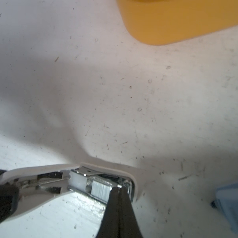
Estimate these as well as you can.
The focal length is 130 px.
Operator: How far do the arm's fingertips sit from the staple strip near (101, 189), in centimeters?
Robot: I'd put it at 2.2 cm.
